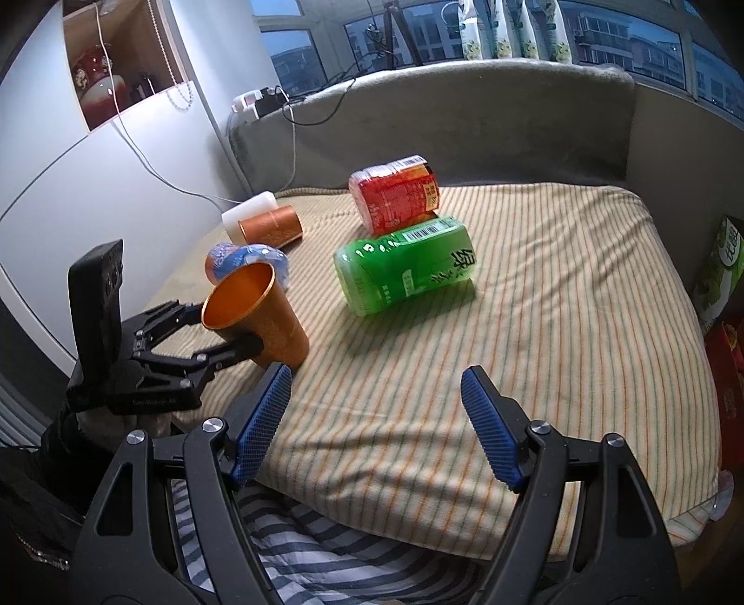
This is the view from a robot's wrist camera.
[request] Is the green bottle more than 130 millimeters wide, edge to edge?
[reply] no
[request] The orange paper cup at (259, 301) or the green bottle, which one's closer?
[reply] the orange paper cup
[request] What's the overall length of the green bottle (millimeters)? No need to be exact.
[reply] approximately 116 millimeters
